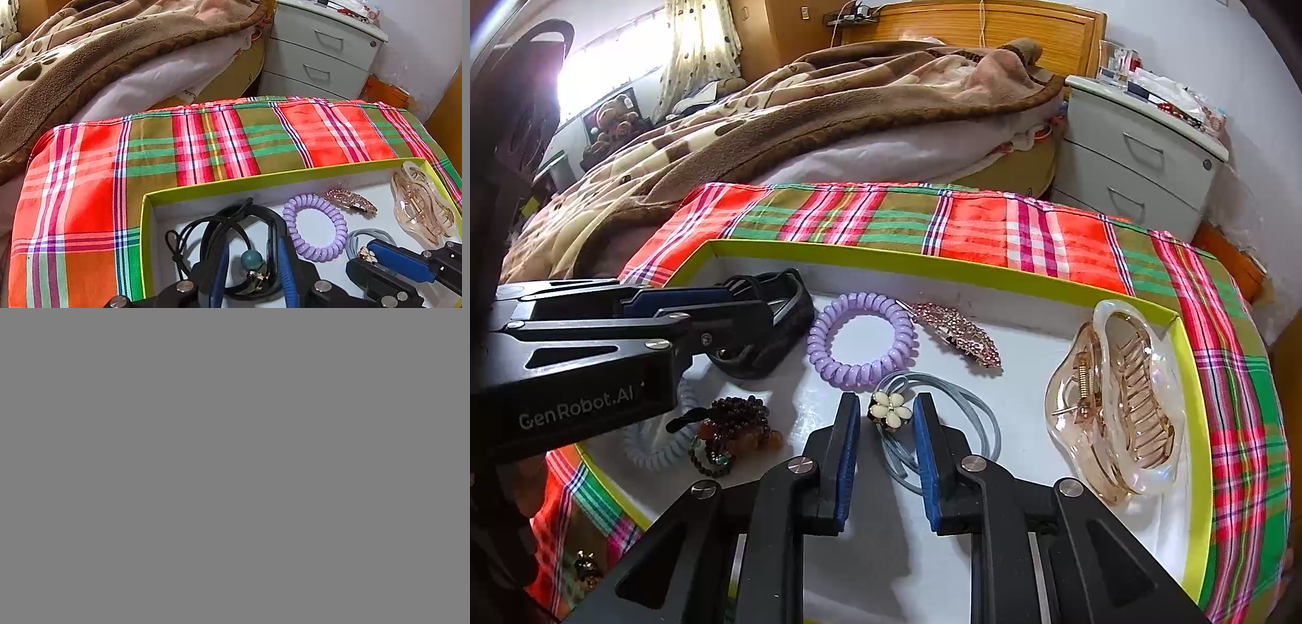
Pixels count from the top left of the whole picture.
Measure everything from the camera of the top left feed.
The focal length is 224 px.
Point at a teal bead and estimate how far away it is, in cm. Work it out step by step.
Location: (251, 260)
Opposite edges: (243, 252), (259, 268)
Size in the image = √((259 − 243)² + (268 − 252)²) = 23 px
True size ≈ 1.3 cm
Distance from the camera = focal length × true size ÷ size in the image = 224 × 1.3 ÷ 23 = 12.7 cm
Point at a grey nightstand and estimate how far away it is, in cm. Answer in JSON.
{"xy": [321, 52], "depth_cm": 65.5}
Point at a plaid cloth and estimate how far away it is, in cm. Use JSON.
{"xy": [212, 143], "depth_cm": 19.3}
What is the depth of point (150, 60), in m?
0.317
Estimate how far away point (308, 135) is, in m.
0.217
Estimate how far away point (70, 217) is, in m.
0.125
